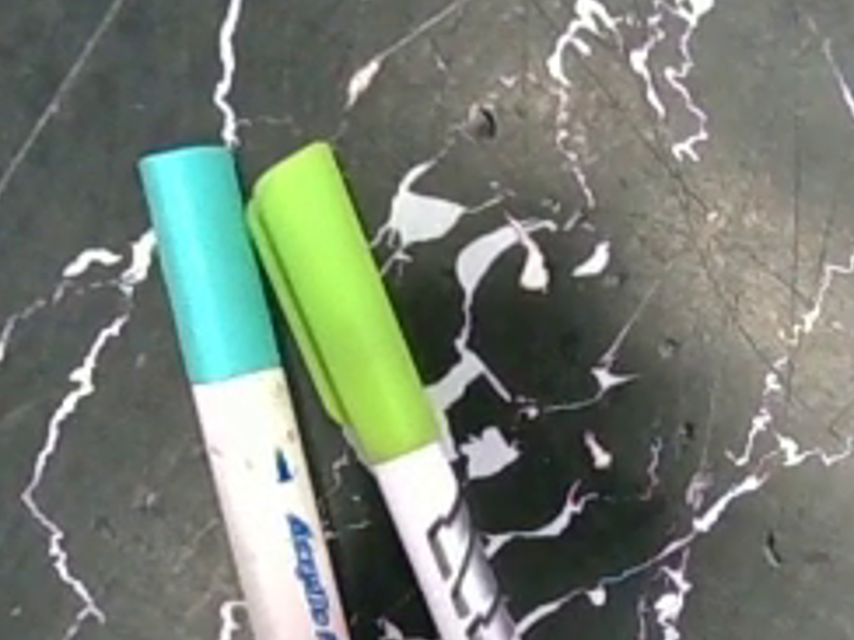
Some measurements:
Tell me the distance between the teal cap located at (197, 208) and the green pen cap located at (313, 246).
1.6 centimetres
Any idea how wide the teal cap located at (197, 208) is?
1.1 centimetres
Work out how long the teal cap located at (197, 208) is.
3.0 centimetres
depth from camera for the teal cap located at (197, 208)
18.0 centimetres
